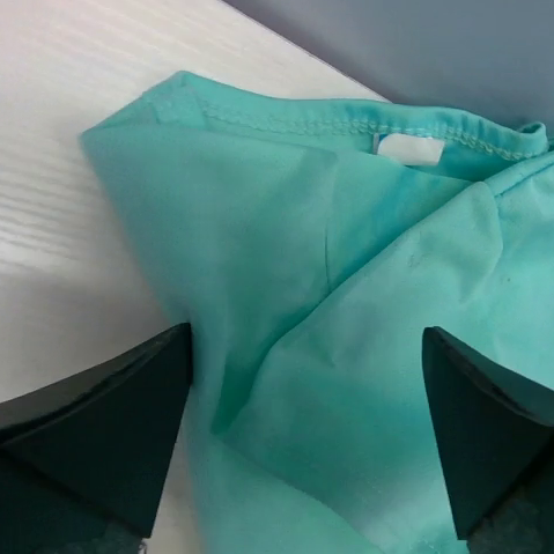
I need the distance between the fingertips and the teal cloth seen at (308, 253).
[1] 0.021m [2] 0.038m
2
